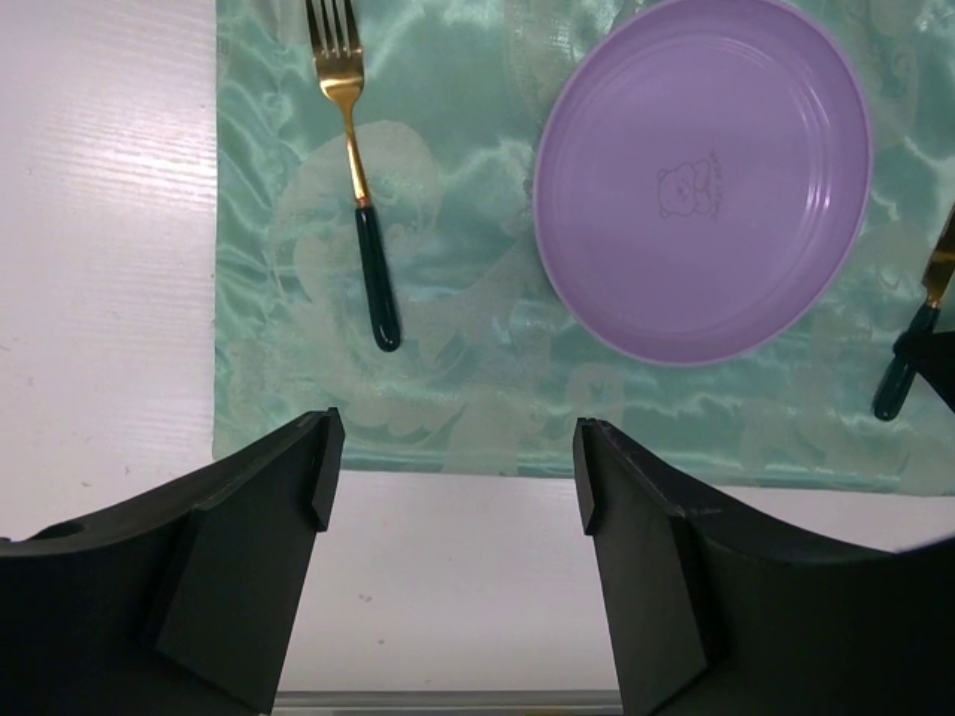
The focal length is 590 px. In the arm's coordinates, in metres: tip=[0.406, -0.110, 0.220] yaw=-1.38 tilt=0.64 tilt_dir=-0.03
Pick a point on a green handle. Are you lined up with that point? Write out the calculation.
Green handle: at (382, 306)
Where the gripper would land if lowered vertically: (414, 302)
Offset right in the image ~ -0.019 m
Offset up in the image ~ -0.001 m
Image right, in the arm's axes = (cos(yaw), sin(yaw)) = (cos(-1.38), sin(-1.38)) = (0.190, -0.982)
Image up, in the arm's axes = (-sin(yaw), cos(yaw)) = (0.982, 0.190)
Move = offset right * image right + offset up * image up = -0.019 * (0.190, -0.982) + (-0.001) * (0.982, 0.190) = (-0.005, 0.018) m
Goal = tip + move = (0.406, -0.110) + (-0.005, 0.018) = (0.401, -0.092) m
Distance to move = sqrt((-0.005)**2 + 0.018**2) = 0.019 m
Lined up (within 0.02 m)? 0.019 < 0.02, so yes
